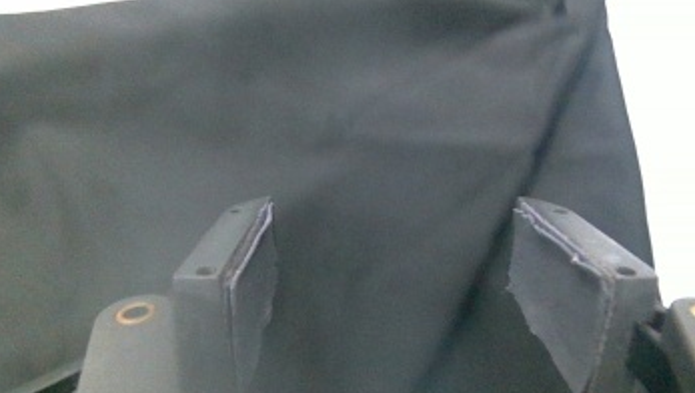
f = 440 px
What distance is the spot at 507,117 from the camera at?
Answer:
It's roughly 15.9 cm from the lens.
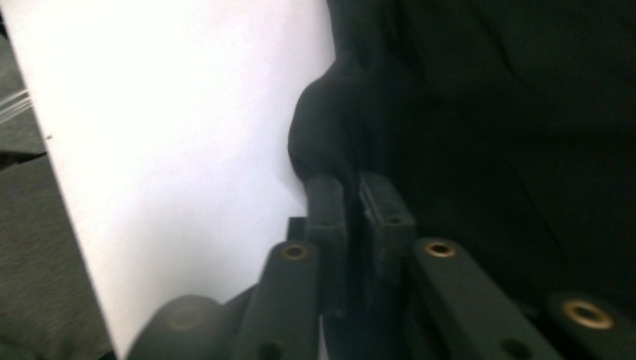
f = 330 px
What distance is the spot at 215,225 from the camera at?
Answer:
It's roughly 11.9 cm from the lens.
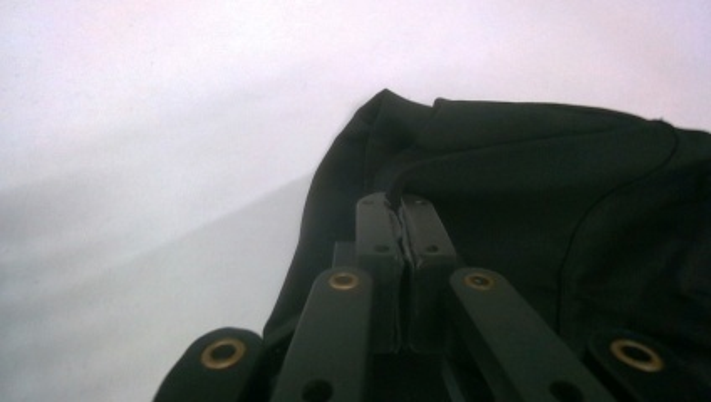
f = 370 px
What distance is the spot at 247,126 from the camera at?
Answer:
It's roughly 16.6 cm from the lens.
